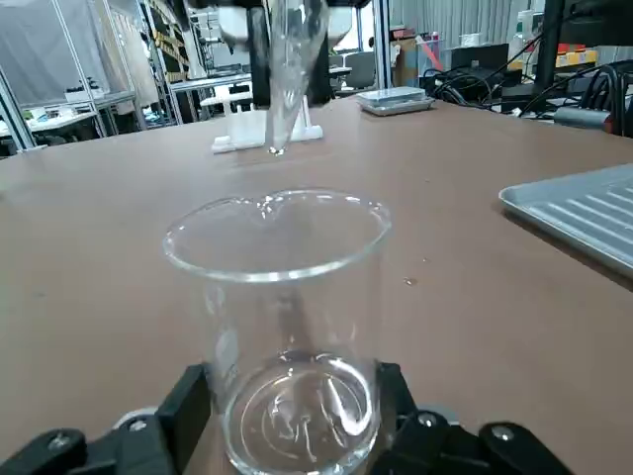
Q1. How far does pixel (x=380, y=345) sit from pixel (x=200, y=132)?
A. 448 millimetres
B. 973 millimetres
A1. B.

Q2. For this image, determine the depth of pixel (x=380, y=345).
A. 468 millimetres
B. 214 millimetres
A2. B.

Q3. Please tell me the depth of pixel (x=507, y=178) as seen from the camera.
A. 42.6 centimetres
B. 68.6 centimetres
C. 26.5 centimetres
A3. A.

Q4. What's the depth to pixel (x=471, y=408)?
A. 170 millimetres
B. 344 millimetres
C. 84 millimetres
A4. A.

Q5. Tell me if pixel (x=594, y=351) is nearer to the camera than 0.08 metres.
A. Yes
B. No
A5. B.

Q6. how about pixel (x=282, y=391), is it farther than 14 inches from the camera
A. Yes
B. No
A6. B.

